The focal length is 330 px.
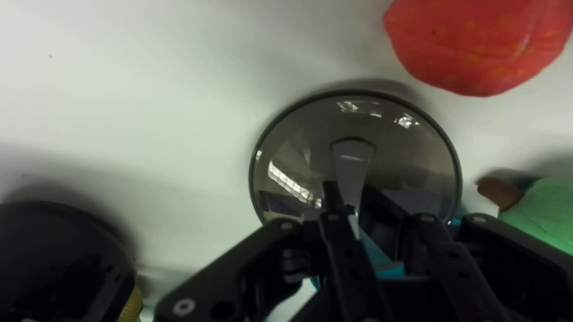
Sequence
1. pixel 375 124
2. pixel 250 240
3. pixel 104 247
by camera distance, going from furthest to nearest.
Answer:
pixel 104 247 → pixel 375 124 → pixel 250 240

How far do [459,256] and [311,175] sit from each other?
0.315 ft

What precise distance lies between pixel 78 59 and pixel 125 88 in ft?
0.075

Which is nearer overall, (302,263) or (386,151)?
(302,263)

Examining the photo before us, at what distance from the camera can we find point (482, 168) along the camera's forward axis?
19.0 cm

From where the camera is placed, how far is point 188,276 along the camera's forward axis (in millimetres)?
279

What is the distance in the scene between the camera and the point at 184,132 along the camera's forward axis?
17.9 centimetres

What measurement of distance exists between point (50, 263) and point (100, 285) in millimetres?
33

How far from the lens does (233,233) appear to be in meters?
0.238

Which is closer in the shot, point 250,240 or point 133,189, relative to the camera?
point 250,240

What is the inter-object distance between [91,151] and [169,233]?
0.267ft

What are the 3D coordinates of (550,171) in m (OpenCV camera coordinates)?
(0.152, 0.005, 0.190)

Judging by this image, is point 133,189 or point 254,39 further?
point 133,189

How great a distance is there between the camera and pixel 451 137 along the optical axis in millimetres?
176

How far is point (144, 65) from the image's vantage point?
15.4 centimetres

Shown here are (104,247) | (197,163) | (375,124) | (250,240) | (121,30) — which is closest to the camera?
(250,240)

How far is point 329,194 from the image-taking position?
0.152m

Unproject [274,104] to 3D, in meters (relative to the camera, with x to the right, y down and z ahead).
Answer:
(-0.007, -0.029, 0.166)

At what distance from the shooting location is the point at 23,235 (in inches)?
7.59

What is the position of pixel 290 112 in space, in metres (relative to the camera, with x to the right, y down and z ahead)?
(0.002, -0.025, 0.167)

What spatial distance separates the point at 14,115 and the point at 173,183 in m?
0.089

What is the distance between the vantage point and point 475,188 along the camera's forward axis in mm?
200

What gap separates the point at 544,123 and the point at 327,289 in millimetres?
153
